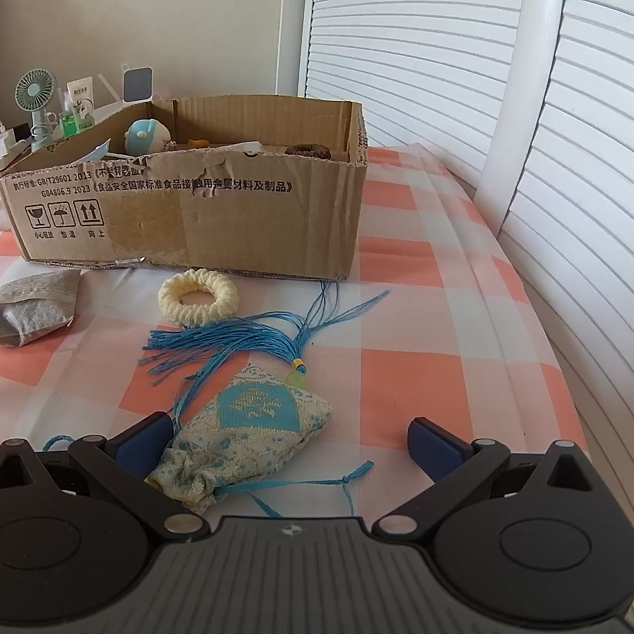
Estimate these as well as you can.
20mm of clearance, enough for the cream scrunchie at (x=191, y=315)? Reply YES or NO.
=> NO
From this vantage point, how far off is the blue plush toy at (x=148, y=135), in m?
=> That's 0.30m.
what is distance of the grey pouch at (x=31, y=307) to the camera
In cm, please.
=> 17cm.
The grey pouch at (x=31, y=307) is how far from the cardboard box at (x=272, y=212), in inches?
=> About 6in apart.
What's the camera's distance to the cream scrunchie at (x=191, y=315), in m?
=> It's 0.19m away.
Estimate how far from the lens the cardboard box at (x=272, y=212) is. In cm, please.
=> That's 19cm.
